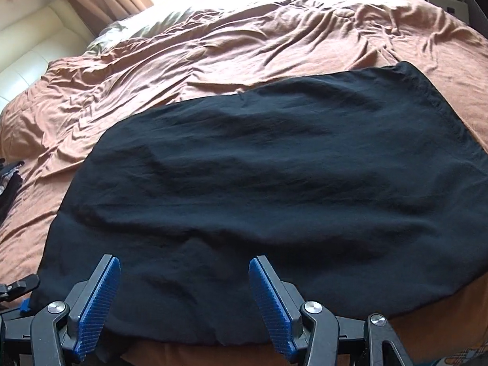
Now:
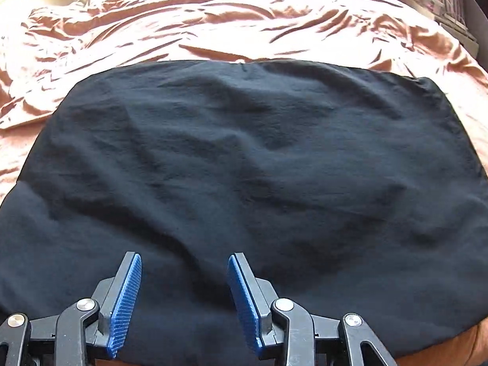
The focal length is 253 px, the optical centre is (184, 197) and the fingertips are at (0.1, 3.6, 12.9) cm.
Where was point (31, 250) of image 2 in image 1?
[81, 269]
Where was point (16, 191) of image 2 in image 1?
[60, 222]
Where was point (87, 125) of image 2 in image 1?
[117, 163]
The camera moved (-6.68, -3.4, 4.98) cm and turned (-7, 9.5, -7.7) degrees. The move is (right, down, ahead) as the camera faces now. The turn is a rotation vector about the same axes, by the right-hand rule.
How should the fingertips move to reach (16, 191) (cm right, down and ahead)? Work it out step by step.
Same point in image 1: (60, 222)
Lens distortion: too large to triangulate
Estimated depth: about 24.6 cm
Right of the camera: about -19.6 cm
Down from the camera: about -0.7 cm
Offset = (right, down, depth) - fingertips = (-19.6, -0.7, 24.6) - (0.1, 3.6, 12.9) = (-19.7, -4.3, 11.7) cm
Between the fingers? no
